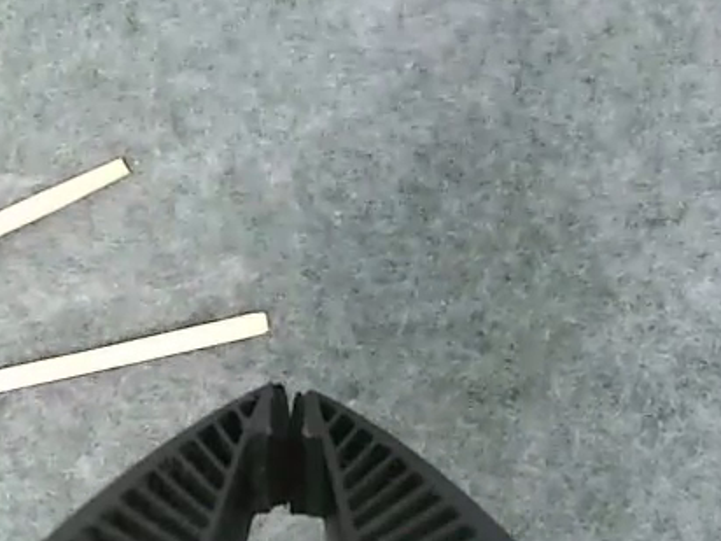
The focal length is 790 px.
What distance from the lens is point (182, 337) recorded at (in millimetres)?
187

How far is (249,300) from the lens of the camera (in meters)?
0.189

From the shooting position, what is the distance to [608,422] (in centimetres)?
18.5

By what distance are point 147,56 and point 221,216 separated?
45 millimetres

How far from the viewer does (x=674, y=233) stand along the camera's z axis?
7.48 inches

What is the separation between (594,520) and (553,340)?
41mm

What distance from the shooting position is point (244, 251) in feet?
0.626

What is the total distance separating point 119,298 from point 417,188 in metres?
0.077

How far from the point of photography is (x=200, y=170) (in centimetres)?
19.4

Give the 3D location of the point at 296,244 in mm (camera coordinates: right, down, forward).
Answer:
(-15, -6, 191)

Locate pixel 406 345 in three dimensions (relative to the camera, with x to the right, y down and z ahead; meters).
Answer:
(0.011, 0.018, 0.187)

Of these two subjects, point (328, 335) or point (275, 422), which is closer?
point (275, 422)

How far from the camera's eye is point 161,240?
0.192 m

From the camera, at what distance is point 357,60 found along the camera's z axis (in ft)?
0.645

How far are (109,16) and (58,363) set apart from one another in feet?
0.287

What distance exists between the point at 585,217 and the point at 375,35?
0.067m

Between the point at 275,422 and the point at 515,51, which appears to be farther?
the point at 515,51

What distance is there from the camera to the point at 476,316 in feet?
0.617

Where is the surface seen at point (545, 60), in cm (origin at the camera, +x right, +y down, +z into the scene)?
(4.5, -5.1, 19.6)

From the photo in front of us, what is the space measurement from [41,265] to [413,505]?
12.6 cm
